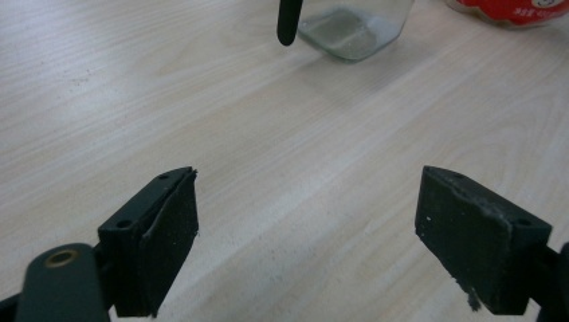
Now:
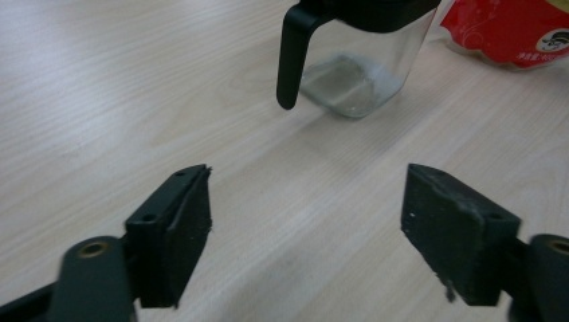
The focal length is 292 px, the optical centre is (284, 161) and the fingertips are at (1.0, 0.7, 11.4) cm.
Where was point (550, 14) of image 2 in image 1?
out of view
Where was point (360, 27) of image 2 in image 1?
out of view
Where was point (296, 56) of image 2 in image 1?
out of view
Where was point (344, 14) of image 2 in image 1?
out of view
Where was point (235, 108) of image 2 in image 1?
[238, 47]
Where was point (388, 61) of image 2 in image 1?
[385, 12]
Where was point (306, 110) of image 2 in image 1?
[305, 52]
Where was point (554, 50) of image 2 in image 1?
[549, 5]
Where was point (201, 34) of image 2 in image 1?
out of view
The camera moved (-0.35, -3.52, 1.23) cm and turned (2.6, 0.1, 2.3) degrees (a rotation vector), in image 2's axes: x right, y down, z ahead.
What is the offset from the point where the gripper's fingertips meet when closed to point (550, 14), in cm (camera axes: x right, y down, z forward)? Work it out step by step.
Same point in image 1: out of view, so can't triangulate
Depth by eye ≈ 20.6 cm
Right of the camera = (x - centre x) × depth / focal length = (550 - 284) × 20.6 / 292 = 18.8 cm
Down from the camera = (y - centre y) × depth / focal length = (14 - 161) × 20.6 / 292 = -10.4 cm
From the fingertips = (right, down, depth) - fingertips = (18.8, -10.4, 20.6) - (1.0, 0.7, 11.4) = (17.8, -11.1, 9.2) cm
Between the fingers? no
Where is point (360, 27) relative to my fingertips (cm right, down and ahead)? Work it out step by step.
Same point in image 1: out of view, so can't triangulate
Depth by eye ≈ 15.3 cm
Right of the camera = (x - centre x) × depth / focal length = (360 - 284) × 15.3 / 292 = 4.0 cm
Down from the camera = (y - centre y) × depth / focal length = (27 - 161) × 15.3 / 292 = -7.0 cm
From the fingertips = (right, down, depth) - fingertips = (4.0, -7.0, 15.3) - (1.0, 0.7, 11.4) = (3.0, -7.7, 3.9) cm
Between the fingers? no
